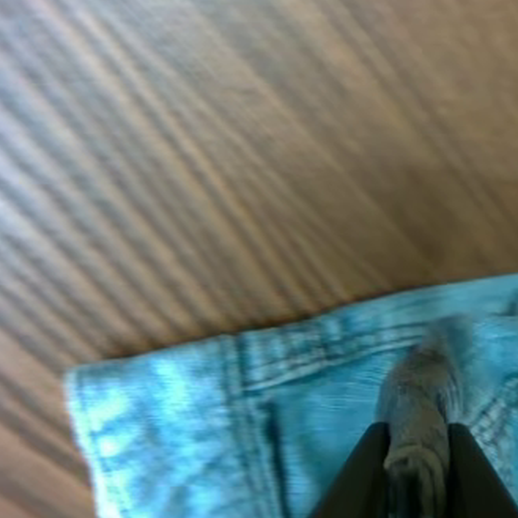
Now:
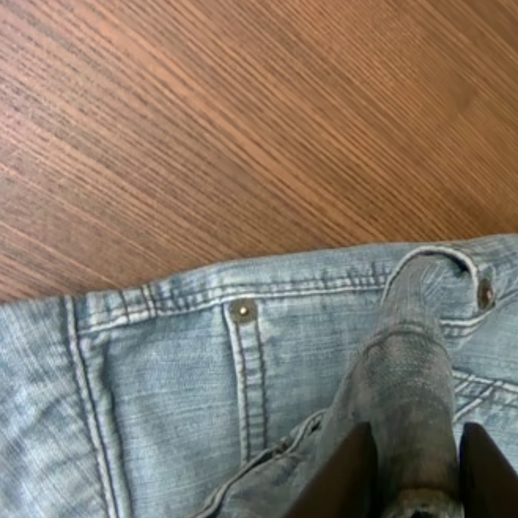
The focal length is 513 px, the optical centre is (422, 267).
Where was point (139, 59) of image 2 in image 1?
out of view
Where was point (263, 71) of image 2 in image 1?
out of view
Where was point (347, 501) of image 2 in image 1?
on the gripper
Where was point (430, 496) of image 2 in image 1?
on the gripper
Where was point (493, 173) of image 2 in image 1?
out of view
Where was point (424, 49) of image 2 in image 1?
out of view
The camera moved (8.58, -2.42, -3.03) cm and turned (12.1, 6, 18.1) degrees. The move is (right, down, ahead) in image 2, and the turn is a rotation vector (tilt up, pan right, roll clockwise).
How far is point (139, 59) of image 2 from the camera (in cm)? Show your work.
Match in image 1: out of view, so can't triangulate
Depth ≈ 18.3 cm
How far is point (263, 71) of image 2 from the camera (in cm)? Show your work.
Match in image 1: out of view, so can't triangulate
Depth ≈ 20.3 cm
